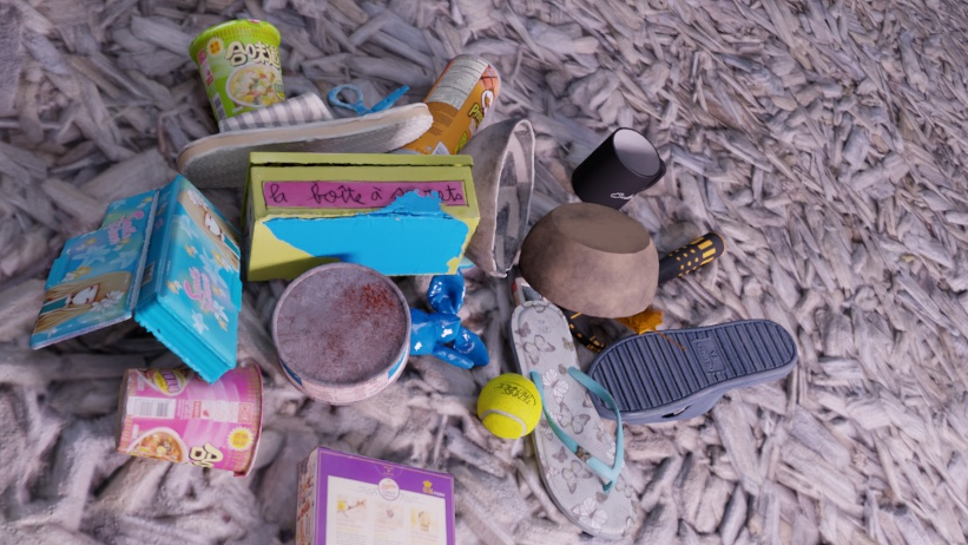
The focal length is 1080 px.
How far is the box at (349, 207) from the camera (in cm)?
106.3
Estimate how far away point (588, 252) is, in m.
1.207
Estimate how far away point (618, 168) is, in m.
1.359
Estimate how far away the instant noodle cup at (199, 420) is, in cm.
91.0
